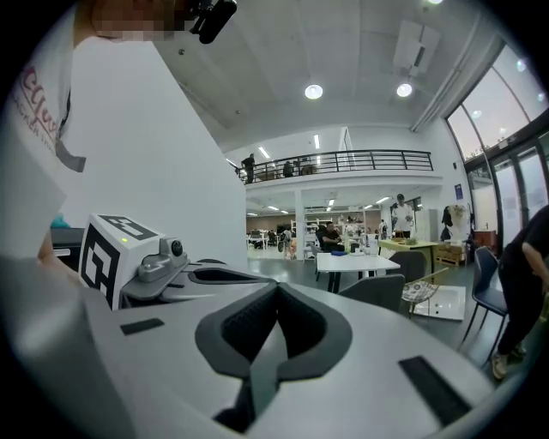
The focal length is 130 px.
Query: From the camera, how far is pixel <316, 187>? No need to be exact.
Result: 383 centimeters
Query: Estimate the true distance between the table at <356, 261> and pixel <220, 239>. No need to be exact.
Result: 180 centimeters
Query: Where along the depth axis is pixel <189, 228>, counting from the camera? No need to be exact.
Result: 133 centimeters
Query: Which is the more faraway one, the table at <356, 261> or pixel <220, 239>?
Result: Pixel <220, 239>
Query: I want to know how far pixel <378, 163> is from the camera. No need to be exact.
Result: 344 centimeters
